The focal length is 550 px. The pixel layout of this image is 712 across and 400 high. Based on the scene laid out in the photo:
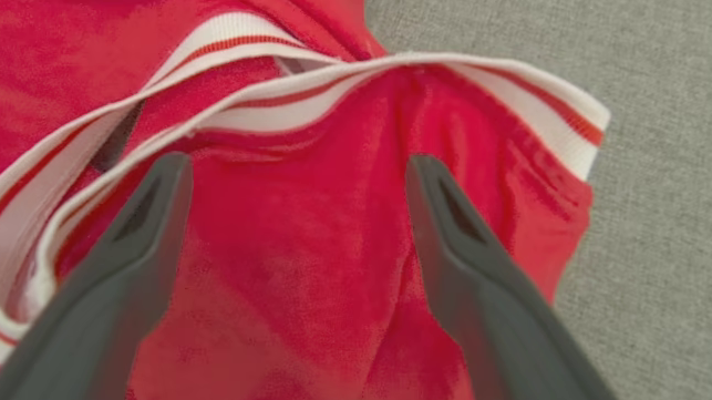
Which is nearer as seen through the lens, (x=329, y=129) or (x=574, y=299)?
(x=329, y=129)

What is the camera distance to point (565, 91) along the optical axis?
0.401ft

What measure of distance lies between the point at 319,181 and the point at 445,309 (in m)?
0.046

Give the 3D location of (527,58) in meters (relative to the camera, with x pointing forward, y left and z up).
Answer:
(0.186, -0.057, 0.048)

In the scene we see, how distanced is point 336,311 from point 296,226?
0.067ft

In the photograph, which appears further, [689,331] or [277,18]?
[689,331]

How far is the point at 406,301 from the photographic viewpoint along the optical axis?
127 millimetres

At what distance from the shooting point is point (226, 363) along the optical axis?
0.112 meters

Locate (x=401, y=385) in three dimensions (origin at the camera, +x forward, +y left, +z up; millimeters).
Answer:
(123, -9, -40)

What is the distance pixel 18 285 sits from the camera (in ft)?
0.356

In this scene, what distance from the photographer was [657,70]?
188 millimetres

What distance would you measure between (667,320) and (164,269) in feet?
0.485

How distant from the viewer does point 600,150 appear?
0.589ft

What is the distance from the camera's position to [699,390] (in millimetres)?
167

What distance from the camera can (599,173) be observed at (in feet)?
0.584

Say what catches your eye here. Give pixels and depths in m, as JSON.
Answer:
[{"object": "garment", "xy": [72, 37], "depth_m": 0.146}]

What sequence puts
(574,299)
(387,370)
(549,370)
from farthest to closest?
(574,299)
(387,370)
(549,370)

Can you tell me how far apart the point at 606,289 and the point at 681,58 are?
0.277ft
